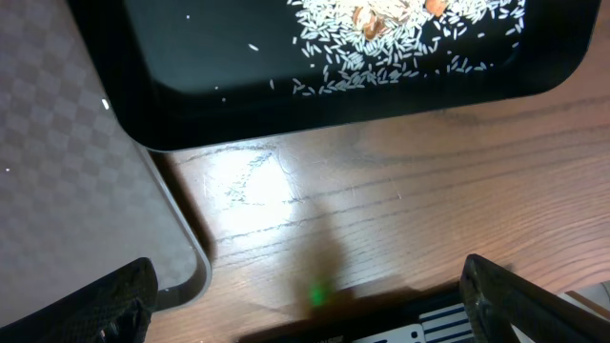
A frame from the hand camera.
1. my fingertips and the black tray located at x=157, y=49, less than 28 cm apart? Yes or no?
Yes.
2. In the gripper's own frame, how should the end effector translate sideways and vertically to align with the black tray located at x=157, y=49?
9.2 cm left, 6.0 cm up.
